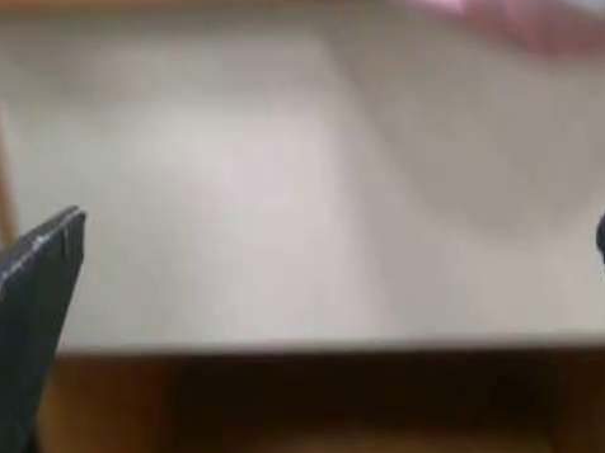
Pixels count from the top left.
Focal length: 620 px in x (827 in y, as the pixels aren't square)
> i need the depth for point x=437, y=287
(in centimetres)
32.3 cm
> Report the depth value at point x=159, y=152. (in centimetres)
30.5 cm
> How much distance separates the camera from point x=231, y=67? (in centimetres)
28.8 cm
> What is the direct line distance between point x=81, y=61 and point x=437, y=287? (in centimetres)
19.6 cm
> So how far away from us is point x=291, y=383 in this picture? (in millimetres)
652 mm
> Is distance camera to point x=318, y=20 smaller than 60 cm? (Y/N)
Y
